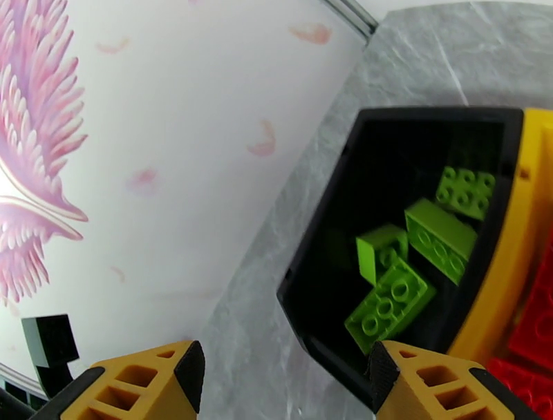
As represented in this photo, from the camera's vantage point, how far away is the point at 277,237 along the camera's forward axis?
0.358m

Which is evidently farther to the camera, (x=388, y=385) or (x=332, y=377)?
(x=332, y=377)

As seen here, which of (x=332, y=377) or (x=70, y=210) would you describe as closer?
(x=332, y=377)

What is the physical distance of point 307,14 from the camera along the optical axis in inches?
15.07

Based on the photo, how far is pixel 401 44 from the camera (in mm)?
299

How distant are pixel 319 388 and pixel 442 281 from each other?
5.46 inches

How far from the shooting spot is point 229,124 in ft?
1.350

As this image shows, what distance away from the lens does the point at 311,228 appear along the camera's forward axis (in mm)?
187

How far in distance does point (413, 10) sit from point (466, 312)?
1.318ft

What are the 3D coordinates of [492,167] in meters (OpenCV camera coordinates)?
(0.127, -0.027, 0.140)

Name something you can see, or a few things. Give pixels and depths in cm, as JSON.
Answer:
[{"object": "yellow bin", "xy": [515, 228], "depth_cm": 8.4}, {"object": "black bin", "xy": [321, 207], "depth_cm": 18.7}]

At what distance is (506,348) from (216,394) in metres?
0.356

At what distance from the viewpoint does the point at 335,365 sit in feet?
0.553

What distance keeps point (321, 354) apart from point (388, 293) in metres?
0.063

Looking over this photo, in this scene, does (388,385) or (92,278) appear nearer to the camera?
(388,385)

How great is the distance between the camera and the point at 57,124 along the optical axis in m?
0.305

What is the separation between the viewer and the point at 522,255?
0.083m

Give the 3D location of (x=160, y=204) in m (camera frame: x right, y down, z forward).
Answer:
(-0.187, -0.011, 0.413)
